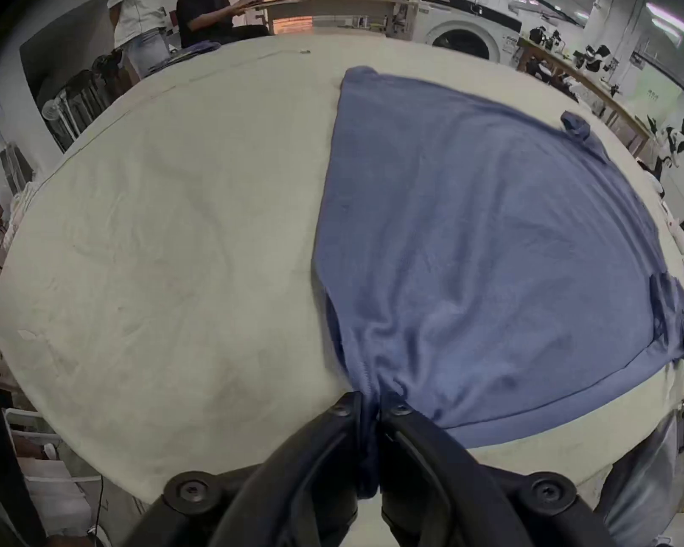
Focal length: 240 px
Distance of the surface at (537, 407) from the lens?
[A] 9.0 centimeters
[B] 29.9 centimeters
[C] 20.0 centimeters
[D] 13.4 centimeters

[D]

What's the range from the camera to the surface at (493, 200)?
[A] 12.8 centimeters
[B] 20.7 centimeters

[B]

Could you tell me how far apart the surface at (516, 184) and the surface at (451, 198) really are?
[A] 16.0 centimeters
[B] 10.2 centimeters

[B]

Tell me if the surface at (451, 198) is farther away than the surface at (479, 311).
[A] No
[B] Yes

[B]

